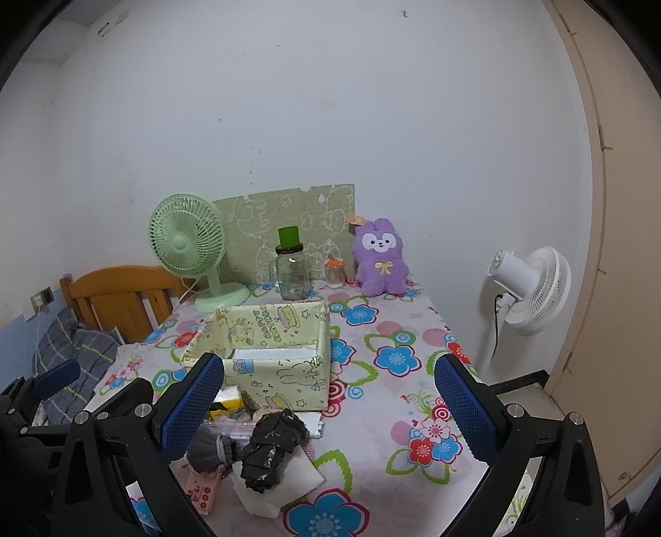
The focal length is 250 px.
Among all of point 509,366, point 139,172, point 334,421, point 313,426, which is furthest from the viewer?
point 509,366

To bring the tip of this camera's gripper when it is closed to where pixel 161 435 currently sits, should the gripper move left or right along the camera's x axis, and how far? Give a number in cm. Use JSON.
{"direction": "left", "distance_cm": 5.3}

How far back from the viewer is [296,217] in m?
0.730

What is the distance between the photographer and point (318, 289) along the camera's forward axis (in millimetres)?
713

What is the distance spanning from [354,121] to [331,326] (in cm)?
56.0

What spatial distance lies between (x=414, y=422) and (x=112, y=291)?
1164mm

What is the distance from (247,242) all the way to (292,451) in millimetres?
657

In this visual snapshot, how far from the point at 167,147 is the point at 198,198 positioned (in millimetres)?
374

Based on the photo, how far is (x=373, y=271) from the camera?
63.3 cm

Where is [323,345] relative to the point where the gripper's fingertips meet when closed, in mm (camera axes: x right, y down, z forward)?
(-8, 42, 186)

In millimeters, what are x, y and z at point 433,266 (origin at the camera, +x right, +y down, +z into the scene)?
(337, -53, 770)

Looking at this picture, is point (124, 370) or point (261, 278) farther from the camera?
point (261, 278)

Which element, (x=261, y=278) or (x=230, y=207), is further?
(x=261, y=278)

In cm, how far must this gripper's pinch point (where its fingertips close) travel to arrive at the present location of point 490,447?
9.0

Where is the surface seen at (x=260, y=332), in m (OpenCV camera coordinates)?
(-0.120, 0.088, 0.435)

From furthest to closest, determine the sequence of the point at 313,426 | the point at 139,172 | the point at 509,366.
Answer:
1. the point at 509,366
2. the point at 139,172
3. the point at 313,426

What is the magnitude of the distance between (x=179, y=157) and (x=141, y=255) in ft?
1.299

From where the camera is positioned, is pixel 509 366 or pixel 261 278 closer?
pixel 261 278

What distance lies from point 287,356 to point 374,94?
0.717 metres

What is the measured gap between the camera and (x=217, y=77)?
21.49 inches

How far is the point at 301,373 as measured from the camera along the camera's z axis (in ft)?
0.950

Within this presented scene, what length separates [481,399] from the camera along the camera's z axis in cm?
7.0

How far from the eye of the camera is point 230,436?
0.255 meters

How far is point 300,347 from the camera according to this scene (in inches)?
17.42

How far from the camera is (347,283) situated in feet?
2.439

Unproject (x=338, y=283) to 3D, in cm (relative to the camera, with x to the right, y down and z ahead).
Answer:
(2.9, 0.2, 72.2)

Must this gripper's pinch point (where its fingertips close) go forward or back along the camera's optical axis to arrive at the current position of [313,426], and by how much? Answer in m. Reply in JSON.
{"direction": "forward", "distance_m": 0.151}
